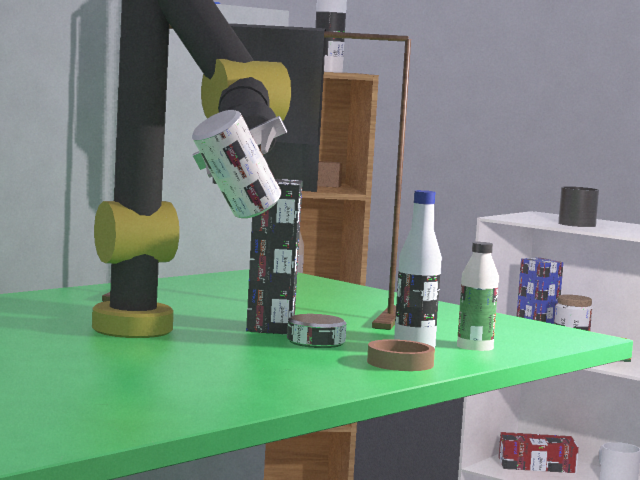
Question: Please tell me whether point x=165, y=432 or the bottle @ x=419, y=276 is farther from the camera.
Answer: The bottle @ x=419, y=276

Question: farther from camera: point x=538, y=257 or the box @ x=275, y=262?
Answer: Point x=538, y=257

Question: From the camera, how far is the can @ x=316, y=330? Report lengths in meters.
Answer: Approximately 1.94 m

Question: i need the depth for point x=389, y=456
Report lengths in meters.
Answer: Approximately 4.23 m

